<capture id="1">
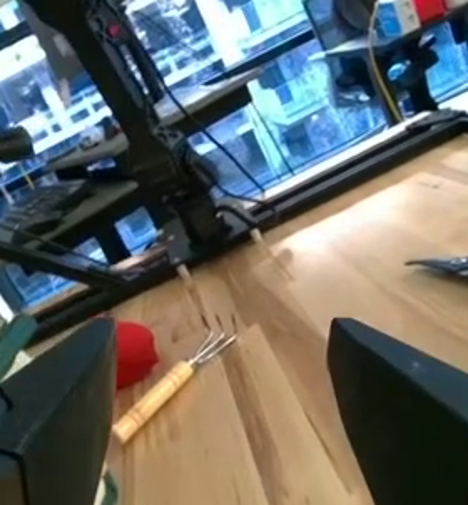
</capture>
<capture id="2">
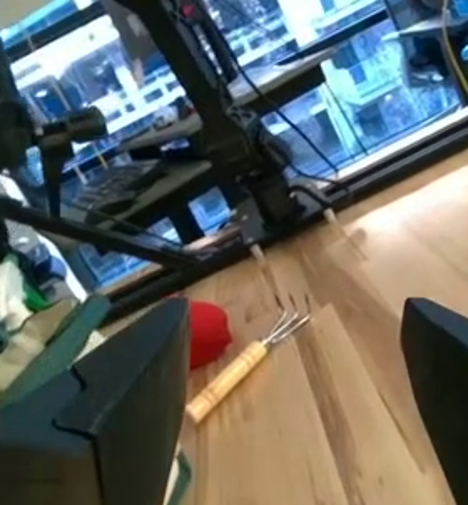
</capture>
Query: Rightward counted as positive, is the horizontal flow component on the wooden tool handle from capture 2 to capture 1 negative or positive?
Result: negative
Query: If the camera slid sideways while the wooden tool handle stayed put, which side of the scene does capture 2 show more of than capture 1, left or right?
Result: left
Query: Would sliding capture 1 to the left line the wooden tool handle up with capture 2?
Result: no
